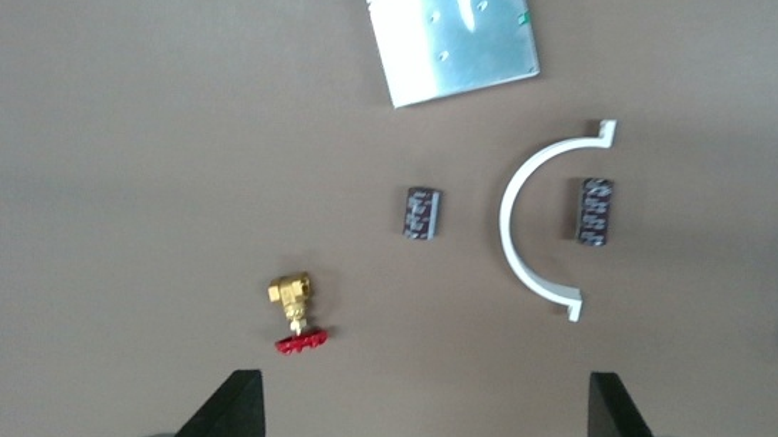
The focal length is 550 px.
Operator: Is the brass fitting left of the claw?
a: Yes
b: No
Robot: a
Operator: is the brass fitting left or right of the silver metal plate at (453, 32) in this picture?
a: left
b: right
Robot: a
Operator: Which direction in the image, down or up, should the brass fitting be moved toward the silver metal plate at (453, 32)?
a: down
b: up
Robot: b
